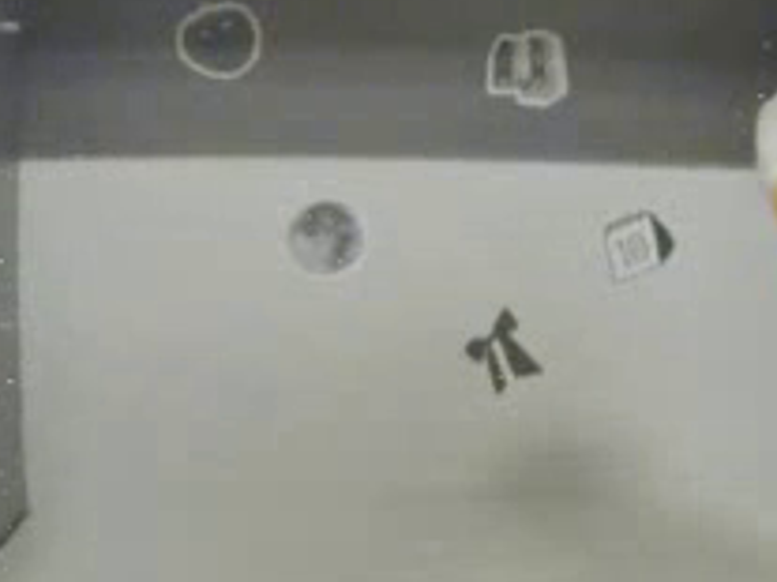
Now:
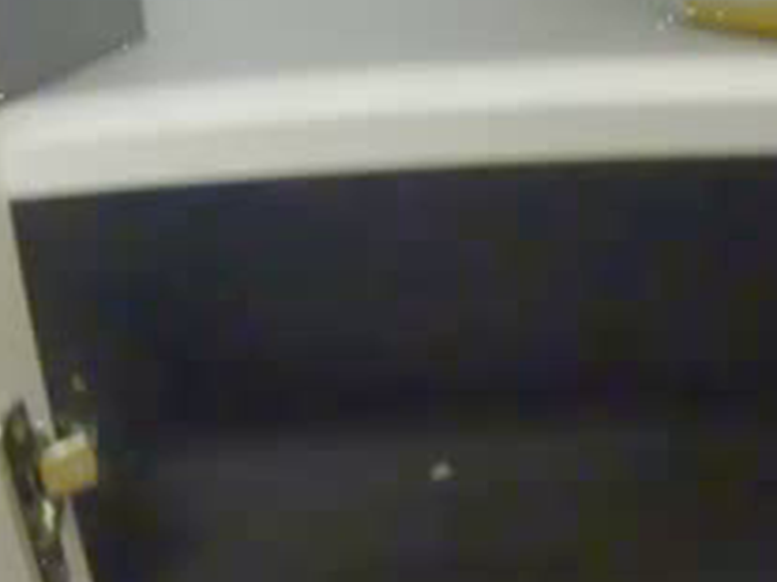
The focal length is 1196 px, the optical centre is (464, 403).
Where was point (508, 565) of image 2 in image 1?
out of view
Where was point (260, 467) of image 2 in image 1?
out of view
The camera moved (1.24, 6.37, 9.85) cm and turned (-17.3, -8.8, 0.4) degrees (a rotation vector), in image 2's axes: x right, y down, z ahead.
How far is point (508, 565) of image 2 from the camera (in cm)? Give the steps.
Match in image 1: out of view, so can't triangulate
Depth by eye ~ 45.2 cm
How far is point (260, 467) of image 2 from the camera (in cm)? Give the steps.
Match in image 1: out of view, so can't triangulate
Depth by eye ~ 52.5 cm
